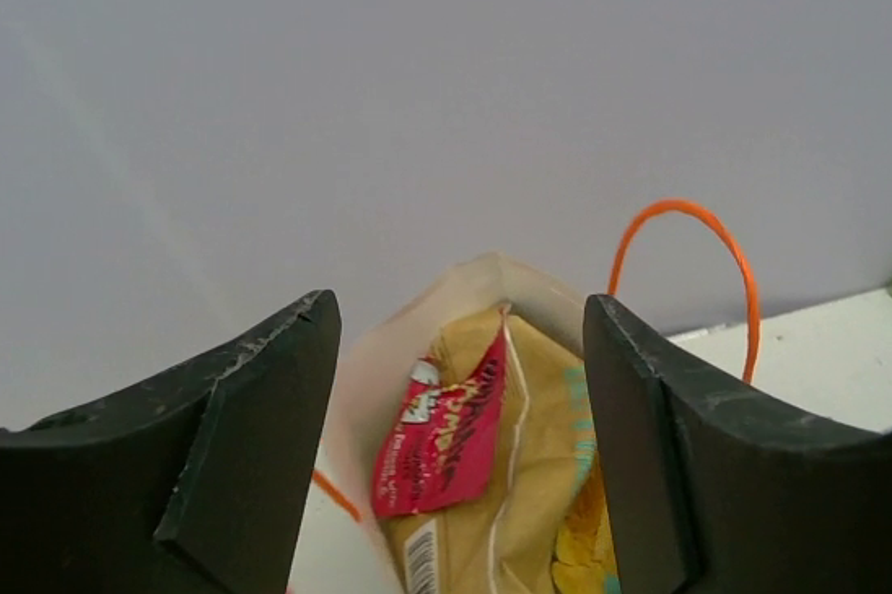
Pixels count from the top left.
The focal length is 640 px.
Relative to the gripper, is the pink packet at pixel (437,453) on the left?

Yep

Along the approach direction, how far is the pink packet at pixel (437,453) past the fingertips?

Close to 1.0 in.

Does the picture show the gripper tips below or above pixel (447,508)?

In the picture, the gripper tips are above pixel (447,508).

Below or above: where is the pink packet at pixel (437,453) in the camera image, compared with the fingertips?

The pink packet at pixel (437,453) appears below the fingertips in the camera image.

